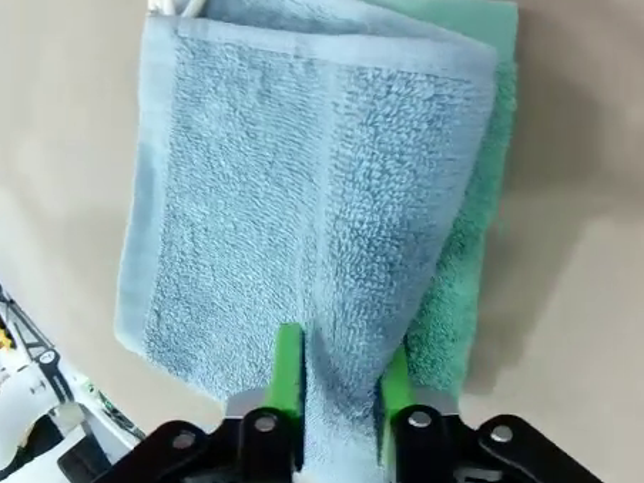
Report the depth value at pixel (x=478, y=366). (Unit: m) Round it. Leave out the unit.
=> 0.22
Going by depth from the camera, is pixel (x=54, y=279) the nearer one relative to pixel (x=459, y=29)? (yes/no)
=> no
Checking: how far is pixel (x=459, y=29) from pixel (x=482, y=408) (m)? Round it. Leave out the unit.
=> 0.17
For pixel (x=301, y=248) and pixel (x=519, y=459), how much farther from the camera is the first (m)? Round it. Leave out the unit.
=> 0.08
Q: distance between pixel (x=519, y=459) and pixel (x=54, y=279) (m)? Round it. Leave out the unit.
=> 0.65
At what distance from the camera does pixel (x=482, y=408) appear (m)? Round it. Leave out the unit.
=> 0.23
